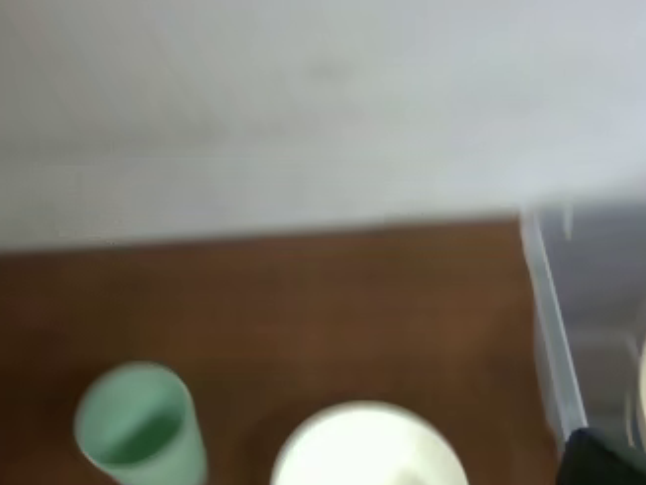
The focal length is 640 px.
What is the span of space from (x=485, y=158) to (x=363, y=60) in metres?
0.14

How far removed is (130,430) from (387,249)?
281mm

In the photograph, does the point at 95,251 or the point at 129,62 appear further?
the point at 95,251

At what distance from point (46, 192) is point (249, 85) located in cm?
24.2

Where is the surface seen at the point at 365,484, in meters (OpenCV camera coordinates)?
(0.028, 0.167, 0.446)

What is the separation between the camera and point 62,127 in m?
0.55

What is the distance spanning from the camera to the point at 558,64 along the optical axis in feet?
1.65

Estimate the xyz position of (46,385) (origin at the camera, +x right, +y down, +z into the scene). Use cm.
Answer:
(-24.4, 12.6, 54.1)

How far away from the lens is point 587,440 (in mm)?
93

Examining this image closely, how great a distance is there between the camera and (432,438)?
42.1cm

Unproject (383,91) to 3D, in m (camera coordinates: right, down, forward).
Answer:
(0.047, -0.121, 0.522)

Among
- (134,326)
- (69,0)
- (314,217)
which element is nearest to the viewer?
(69,0)

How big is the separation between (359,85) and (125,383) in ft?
0.95

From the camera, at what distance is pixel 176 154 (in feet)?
1.87

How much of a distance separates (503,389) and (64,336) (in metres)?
0.39

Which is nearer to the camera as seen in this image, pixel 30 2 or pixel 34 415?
pixel 30 2

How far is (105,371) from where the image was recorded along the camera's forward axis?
1.785 ft

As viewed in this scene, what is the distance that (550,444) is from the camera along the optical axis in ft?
1.50

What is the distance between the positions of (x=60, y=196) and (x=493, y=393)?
0.43m

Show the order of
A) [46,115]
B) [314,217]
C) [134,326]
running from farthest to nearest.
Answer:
[314,217], [134,326], [46,115]

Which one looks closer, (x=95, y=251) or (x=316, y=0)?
(x=316, y=0)

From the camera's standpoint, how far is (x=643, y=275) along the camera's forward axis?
17.75 inches

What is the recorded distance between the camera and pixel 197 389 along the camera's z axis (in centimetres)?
52.0
